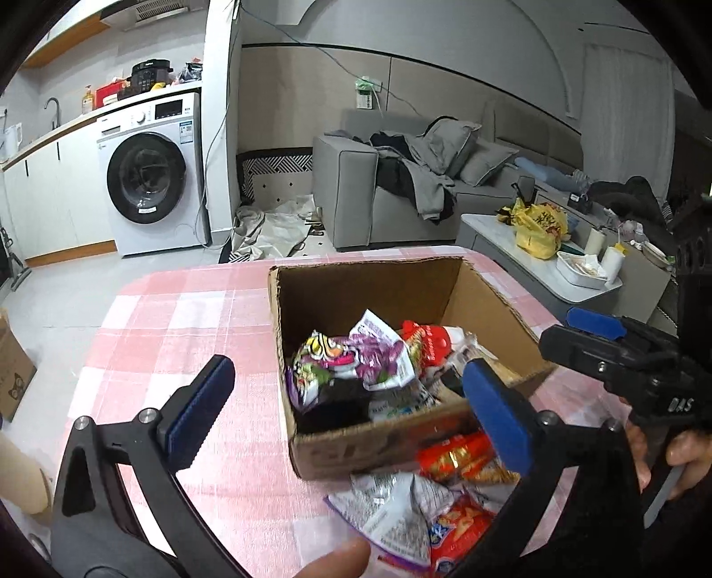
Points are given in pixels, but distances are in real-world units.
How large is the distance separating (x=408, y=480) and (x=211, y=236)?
201.0 centimetres

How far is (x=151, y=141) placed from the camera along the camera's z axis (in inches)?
51.12

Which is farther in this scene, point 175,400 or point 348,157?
point 348,157

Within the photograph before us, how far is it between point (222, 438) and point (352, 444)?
0.554 feet

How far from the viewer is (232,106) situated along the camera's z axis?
1700 mm

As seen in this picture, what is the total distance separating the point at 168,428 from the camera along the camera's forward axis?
6.3 cm

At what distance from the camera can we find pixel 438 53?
2085 mm

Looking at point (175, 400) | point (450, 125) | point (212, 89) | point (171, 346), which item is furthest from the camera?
point (450, 125)

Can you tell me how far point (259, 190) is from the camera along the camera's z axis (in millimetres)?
2492

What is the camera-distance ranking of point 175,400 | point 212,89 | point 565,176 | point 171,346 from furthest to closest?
point 565,176, point 212,89, point 171,346, point 175,400

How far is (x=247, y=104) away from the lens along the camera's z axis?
2100 millimetres

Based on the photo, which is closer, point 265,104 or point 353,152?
point 353,152

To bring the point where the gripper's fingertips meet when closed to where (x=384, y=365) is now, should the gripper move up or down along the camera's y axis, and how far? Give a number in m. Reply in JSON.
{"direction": "down", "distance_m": 0.035}

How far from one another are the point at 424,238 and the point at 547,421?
172.9 cm

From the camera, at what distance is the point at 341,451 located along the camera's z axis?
174 mm

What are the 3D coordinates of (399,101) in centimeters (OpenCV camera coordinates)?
(55.0, -182.9, 235.2)

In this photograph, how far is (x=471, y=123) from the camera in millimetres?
1895

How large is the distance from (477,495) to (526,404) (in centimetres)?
21.1

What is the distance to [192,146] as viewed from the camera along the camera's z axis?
1.445 meters

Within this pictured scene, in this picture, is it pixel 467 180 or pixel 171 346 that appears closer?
pixel 171 346

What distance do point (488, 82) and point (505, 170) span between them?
54.82 inches

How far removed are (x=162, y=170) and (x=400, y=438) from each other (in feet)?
6.724

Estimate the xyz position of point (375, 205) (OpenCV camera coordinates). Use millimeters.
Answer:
(164, -416, 1506)

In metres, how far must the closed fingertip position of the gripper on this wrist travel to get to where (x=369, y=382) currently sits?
0.088

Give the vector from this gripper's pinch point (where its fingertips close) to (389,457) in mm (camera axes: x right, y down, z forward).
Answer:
(39, 126, 77)

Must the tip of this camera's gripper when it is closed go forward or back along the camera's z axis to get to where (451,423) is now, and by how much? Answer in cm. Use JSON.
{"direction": "forward", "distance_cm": 5.9}

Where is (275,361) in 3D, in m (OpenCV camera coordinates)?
(-0.094, 0.109, 0.345)
